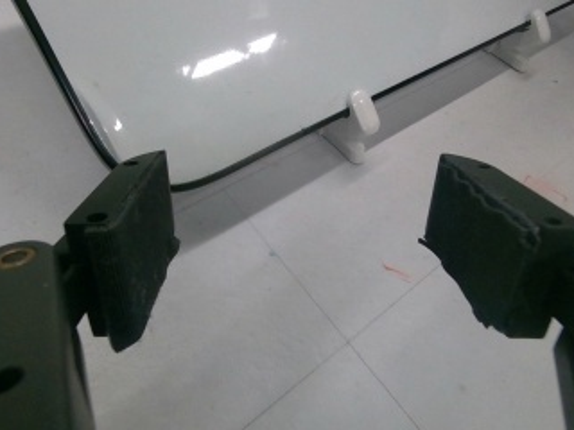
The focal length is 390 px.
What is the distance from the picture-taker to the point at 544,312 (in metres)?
0.08

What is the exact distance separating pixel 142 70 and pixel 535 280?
139 millimetres

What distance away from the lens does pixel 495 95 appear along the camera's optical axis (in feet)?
0.88

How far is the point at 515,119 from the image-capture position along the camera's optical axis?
0.844ft

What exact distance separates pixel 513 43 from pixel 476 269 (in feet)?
0.85

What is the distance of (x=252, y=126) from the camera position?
166mm

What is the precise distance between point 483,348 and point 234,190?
132 mm

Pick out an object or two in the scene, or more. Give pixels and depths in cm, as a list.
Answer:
- whiteboard (257, 61): 16.6 cm

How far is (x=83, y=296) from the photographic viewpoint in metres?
0.08

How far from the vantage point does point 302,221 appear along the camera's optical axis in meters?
0.19

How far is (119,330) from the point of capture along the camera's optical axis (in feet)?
0.26

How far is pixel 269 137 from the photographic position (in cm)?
17.1

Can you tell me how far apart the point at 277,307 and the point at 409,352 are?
5.7 centimetres

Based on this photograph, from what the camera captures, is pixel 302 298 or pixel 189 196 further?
pixel 189 196

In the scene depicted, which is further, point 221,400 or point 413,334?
point 413,334

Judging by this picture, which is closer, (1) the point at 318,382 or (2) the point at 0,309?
(2) the point at 0,309

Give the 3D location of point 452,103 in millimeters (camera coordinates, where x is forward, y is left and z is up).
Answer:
(257, -108, 73)

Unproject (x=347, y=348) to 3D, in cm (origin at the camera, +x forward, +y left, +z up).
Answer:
(15.7, -2.4, -5.4)
